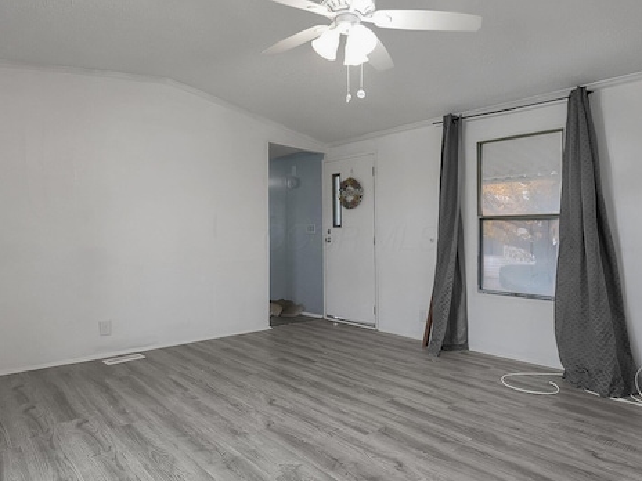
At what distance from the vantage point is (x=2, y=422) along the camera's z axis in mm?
2750

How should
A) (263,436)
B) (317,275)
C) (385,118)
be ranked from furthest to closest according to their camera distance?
1. (317,275)
2. (385,118)
3. (263,436)

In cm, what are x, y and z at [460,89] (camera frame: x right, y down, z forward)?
(119, -129, 366)

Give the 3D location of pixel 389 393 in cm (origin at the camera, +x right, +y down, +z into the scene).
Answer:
(49, 107, 306)

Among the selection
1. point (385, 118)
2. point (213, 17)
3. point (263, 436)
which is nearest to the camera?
point (263, 436)

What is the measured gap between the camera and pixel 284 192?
6.57 metres

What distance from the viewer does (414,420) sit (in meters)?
2.60

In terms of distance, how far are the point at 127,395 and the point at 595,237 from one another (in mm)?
3481

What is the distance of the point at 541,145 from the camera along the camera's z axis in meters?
3.59

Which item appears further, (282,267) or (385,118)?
(282,267)

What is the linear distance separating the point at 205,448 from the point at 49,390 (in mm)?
1637

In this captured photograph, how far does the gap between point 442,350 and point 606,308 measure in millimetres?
1529

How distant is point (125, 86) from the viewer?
13.8 feet

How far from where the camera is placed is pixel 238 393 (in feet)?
10.3

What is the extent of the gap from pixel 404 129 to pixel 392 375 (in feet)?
8.51

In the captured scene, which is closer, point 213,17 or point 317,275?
point 213,17

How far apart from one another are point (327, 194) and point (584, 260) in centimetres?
327

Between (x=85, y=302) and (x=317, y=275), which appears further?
(x=317, y=275)

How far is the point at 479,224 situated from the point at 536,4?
2000 mm

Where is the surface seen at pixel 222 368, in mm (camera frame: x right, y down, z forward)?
(-812, 1063, 3725)

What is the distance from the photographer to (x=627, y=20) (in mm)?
2450

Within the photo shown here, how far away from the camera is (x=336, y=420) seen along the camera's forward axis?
8.62 ft

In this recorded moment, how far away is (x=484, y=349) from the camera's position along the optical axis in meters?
4.00
